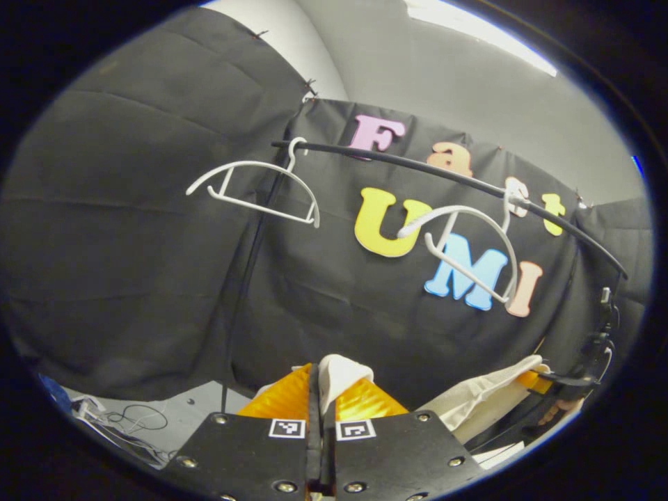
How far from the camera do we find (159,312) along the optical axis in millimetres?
732

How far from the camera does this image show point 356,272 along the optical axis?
95.1 centimetres

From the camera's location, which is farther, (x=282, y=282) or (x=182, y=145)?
(x=282, y=282)

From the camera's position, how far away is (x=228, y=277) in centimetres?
104.7

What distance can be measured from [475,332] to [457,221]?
587 millimetres

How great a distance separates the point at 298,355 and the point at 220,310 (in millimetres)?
494

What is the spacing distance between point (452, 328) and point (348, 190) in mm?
868

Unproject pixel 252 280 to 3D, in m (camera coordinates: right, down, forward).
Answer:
(-0.398, 0.165, 1.034)

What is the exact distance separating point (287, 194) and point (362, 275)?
566 mm

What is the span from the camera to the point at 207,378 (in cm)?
99.5

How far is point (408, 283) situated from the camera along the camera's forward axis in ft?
2.95

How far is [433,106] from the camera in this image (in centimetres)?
186.8

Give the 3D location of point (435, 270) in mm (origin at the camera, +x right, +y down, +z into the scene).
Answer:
(438, 95, 887)

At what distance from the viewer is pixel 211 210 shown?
87.8cm

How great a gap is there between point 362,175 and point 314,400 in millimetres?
1063

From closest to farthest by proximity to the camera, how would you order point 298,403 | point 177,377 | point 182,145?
point 298,403, point 182,145, point 177,377

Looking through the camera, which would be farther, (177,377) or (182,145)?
(177,377)

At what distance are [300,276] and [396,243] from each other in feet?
1.52

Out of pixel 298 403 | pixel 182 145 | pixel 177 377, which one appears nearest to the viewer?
pixel 298 403

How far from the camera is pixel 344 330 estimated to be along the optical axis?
0.93 meters

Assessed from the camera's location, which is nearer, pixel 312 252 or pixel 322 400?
pixel 322 400

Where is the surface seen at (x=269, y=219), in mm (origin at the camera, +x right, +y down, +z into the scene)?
(-311, -172, 1039)

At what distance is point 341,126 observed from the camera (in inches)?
42.66
